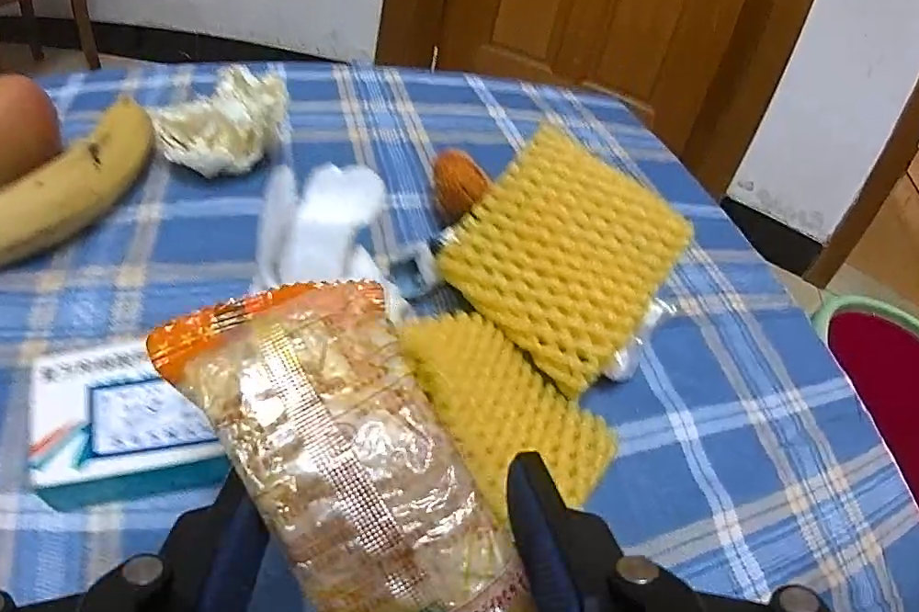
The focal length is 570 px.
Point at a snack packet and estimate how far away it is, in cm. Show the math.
Pixel: (340, 449)
Edge pixels: (278, 541), (455, 448)
Apparent size = sqrt((455 - 278)^2 + (541 - 448)^2) = 200 px
Physical size ≈ 3.7 cm
Depth = focal length * physical size / apparent size = 570 * 3.7 / 200 = 10.5 cm
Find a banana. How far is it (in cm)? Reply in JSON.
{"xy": [49, 205], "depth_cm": 20.4}
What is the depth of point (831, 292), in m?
1.29
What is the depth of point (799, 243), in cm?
124.2
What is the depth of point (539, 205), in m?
0.21
